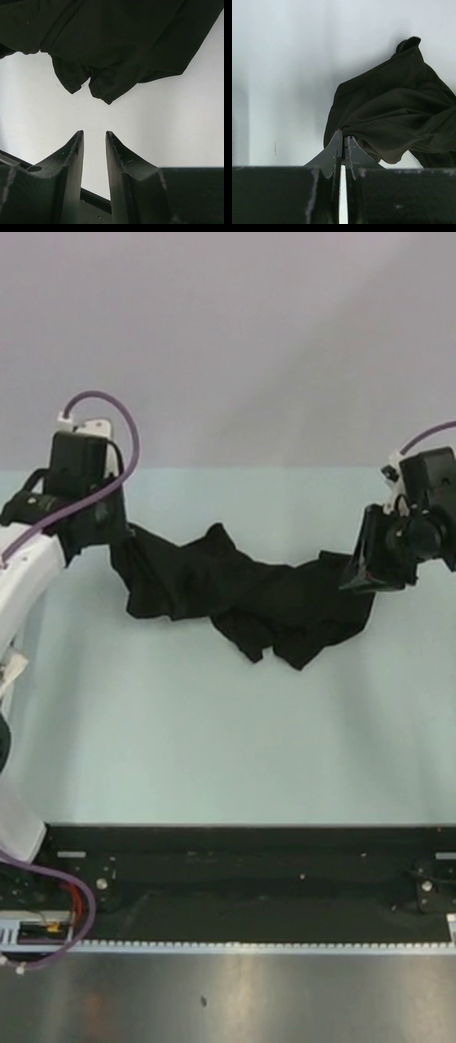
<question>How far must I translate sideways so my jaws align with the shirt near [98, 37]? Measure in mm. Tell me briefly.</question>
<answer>For the shirt near [98, 37]: 5 mm to the right.</answer>
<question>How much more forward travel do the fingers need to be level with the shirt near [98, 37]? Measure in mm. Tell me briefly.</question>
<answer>Around 146 mm forward.</answer>
